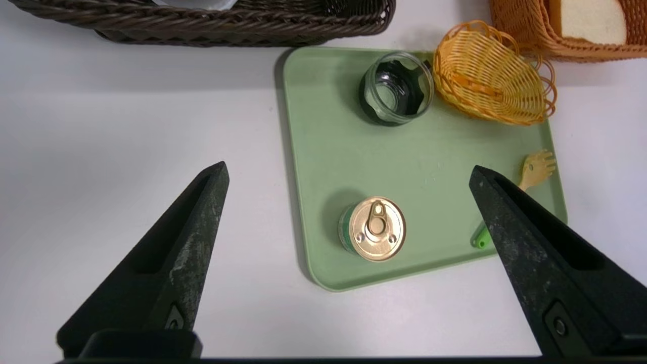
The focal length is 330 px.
depth of the gold-lidded green food can at [371, 220]: 13.0 inches.
required jaw opening for the gold-lidded green food can at [371, 220]: 2.8 inches.
